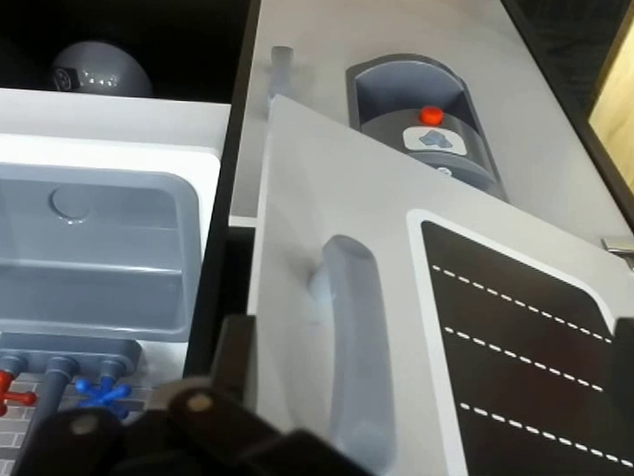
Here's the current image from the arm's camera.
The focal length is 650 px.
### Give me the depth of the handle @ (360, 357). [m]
0.193 meters

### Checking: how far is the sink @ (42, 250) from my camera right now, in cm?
61.8 centimeters

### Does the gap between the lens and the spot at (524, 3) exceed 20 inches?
yep

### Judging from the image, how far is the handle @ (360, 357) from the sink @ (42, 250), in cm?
50.6 centimeters

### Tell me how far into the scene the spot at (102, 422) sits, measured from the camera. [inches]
4.2 inches

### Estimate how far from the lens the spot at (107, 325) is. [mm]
577 millimeters

